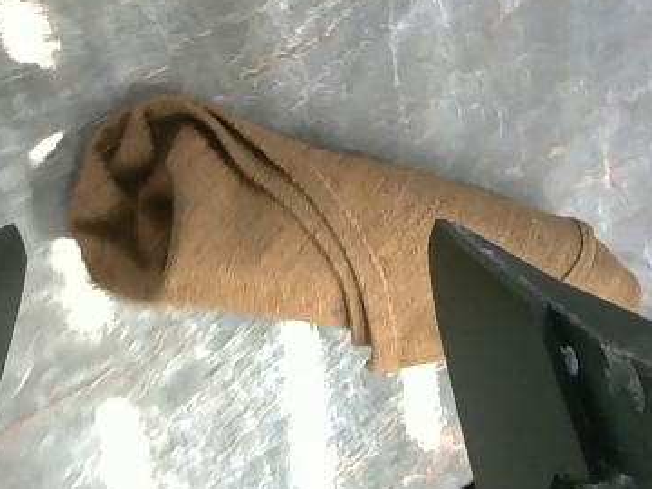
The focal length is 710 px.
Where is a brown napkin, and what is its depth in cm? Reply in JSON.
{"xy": [200, 207], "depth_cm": 18.1}
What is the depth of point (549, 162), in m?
0.338
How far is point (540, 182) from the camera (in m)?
0.337
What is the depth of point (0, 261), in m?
0.134
